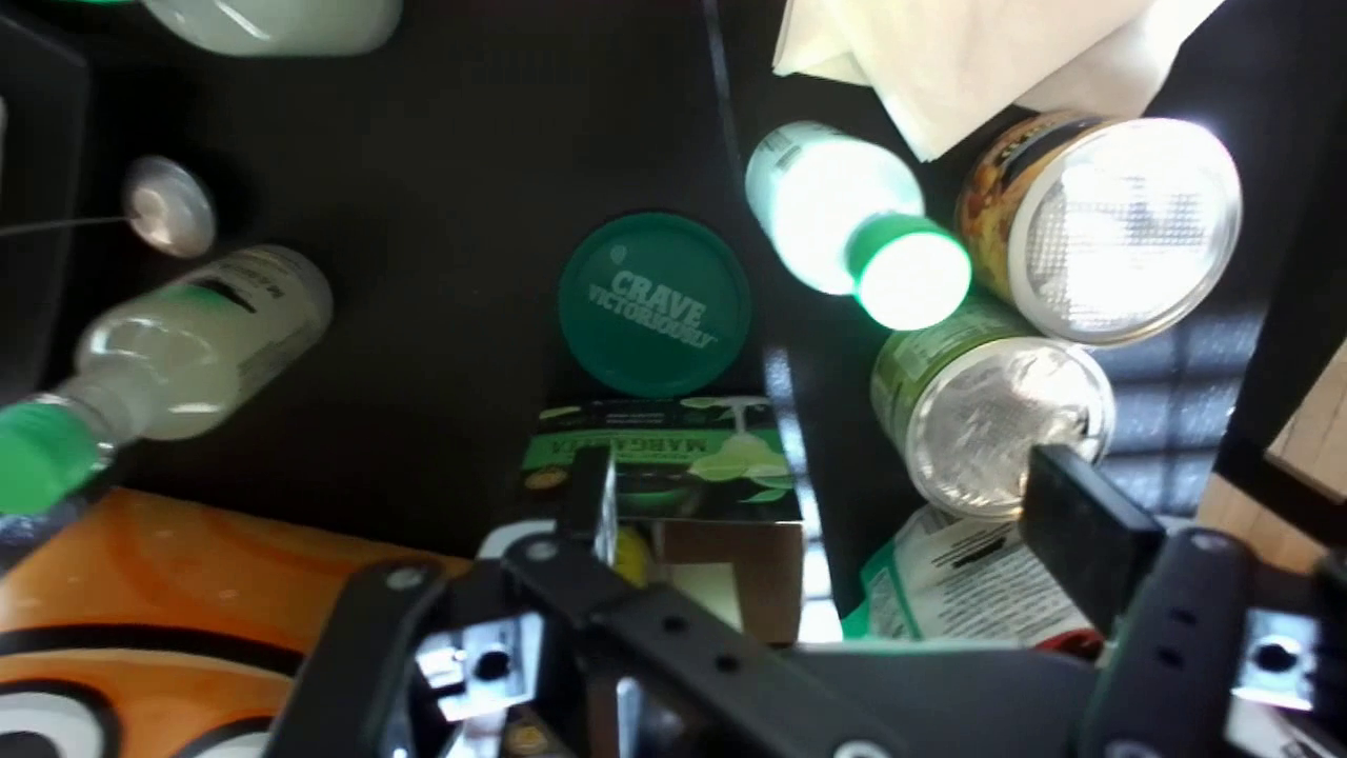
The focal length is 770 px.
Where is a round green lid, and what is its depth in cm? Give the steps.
Pixel: (655, 306)
Opposite edges: (557, 305), (751, 305)
Apparent span = 751 − 557 = 194 px
Physical span ≈ 8.8 cm
Distance from the camera = focal length × physical span ÷ apparent span = 770 × 8.8 ÷ 194 = 34.9 cm
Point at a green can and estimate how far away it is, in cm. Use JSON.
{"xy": [1000, 426], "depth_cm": 32.2}
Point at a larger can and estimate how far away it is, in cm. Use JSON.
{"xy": [1126, 232], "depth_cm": 28.9}
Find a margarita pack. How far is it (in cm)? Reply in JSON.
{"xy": [674, 464], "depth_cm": 30.8}
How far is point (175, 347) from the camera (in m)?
0.25
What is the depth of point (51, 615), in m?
0.31
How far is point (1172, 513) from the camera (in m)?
0.41
